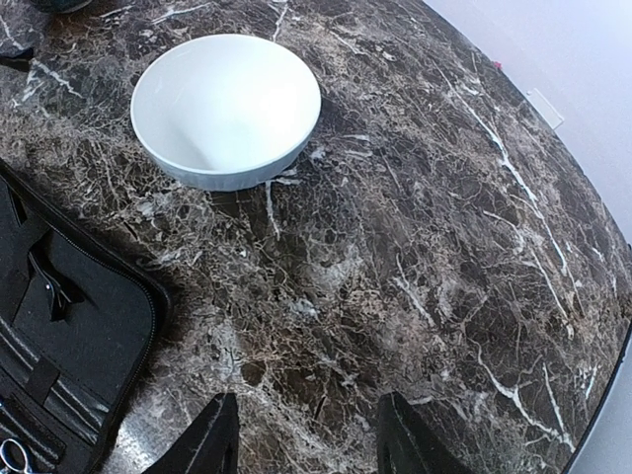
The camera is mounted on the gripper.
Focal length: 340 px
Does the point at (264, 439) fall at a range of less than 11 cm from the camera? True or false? False
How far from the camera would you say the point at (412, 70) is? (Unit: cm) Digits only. 32.6
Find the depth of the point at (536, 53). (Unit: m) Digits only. 0.342
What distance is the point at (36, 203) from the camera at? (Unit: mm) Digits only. 174
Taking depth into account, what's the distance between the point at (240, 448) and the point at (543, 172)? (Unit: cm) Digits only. 40.6
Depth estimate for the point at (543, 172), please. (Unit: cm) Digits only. 32.4
